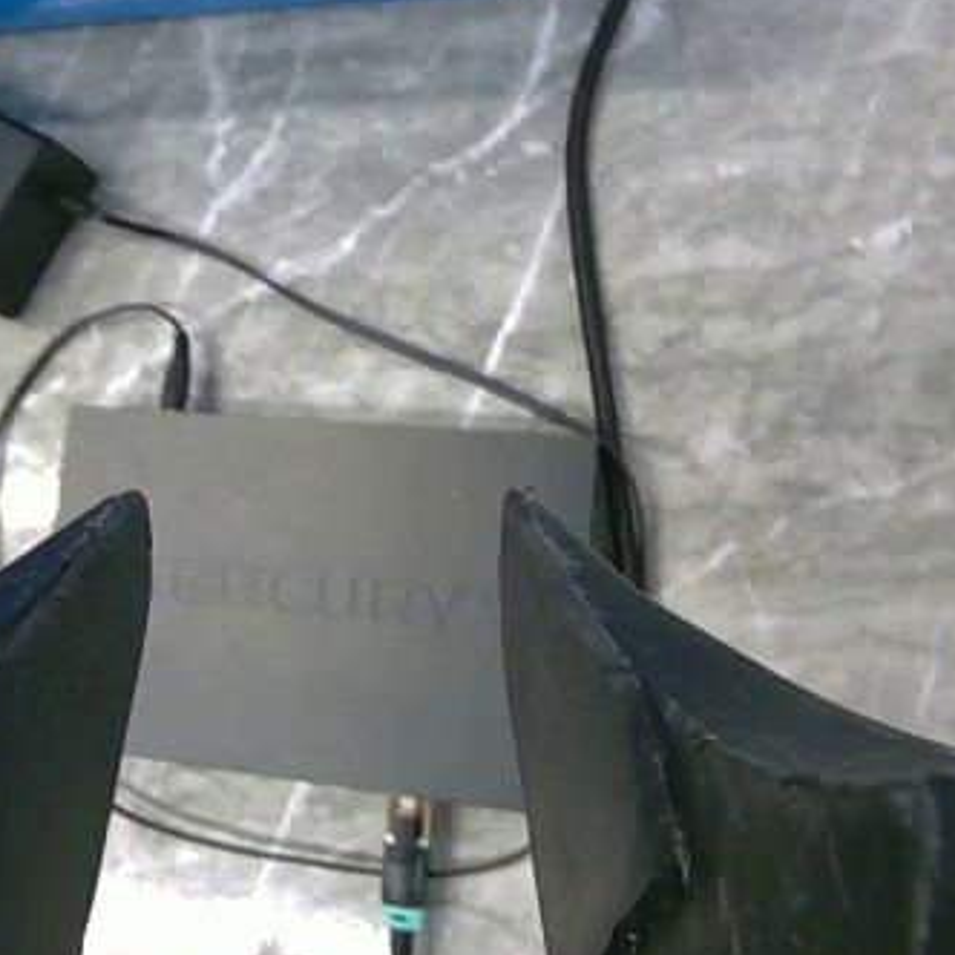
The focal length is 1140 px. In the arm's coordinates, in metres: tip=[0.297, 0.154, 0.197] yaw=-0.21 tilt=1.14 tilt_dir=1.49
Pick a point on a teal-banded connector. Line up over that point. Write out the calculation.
Teal-banded connector: pixel (404, 870)
Where the gripper would land: (521, 605)
Error right in the image ~ -0.031 m
Error up in the image ~ -0.070 m
Image right, in the arm's axes = (cos(yaw), sin(yaw)) = (cos(-0.21), sin(-0.21)) = (0.978, -0.208)
Image up, in the arm's axes = (-sin(yaw), cos(yaw)) = (0.208, 0.978)
Move = error right * image right + error up * image up = -0.031 * (0.978, -0.208) + (-0.070) * (0.208, 0.978) = (-0.045, -0.062) m
New position = tip + move = (0.297, 0.154) + (-0.045, -0.062) = (0.252, 0.092) m
Distance to move = sqrt((-0.045)**2 + (-0.062)**2) = 0.077 m
Lined up already (within 0.02 m)? 0.077 >= 0.02, so no
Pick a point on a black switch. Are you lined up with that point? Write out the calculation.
Black switch: pixel (332, 596)
Where the gripper would land: (521, 605)
Error right in the image ~ -0.048 m
Error up in the image ~ 0.001 m
Image right, in the arm's axes = (cos(yaw), sin(yaw)) = (cos(-0.21), sin(-0.21)) = (0.978, -0.208)
Image up, in the arm's axes = (-sin(yaw), cos(yaw)) = (0.208, 0.978)
Move = error right * image right + error up * image up = -0.048 * (0.978, -0.208) + 0.001 * (0.208, 0.978) = (-0.047, 0.011) m
New position = tip + move = (0.297, 0.154) + (-0.047, 0.011) = (0.250, 0.165) m
Distance to move = sqrt((-0.047)**2 + 0.011**2) = 0.048 m
Lined up (within 0.02 m)? 0.048 >= 0.02, so no
